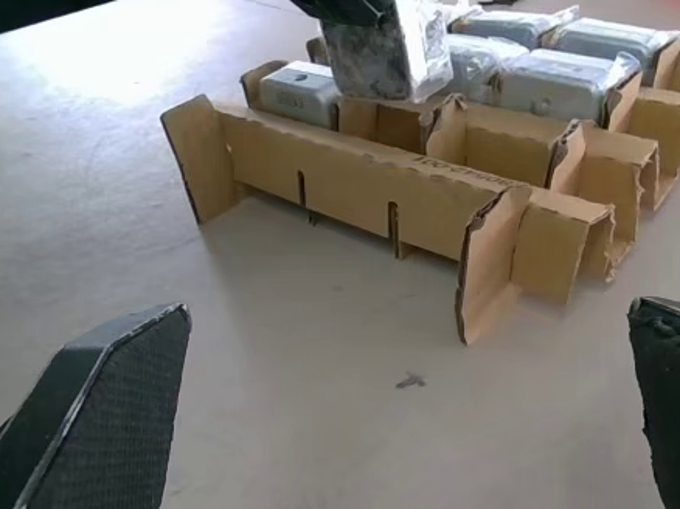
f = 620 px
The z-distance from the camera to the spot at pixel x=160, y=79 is forty-one centimetres.
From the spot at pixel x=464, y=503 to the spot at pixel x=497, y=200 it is eight centimetres.
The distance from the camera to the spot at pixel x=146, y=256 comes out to twenty-five centimetres.
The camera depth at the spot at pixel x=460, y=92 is twenty-five centimetres.
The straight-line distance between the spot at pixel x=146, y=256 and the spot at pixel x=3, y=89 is twenty-six centimetres.
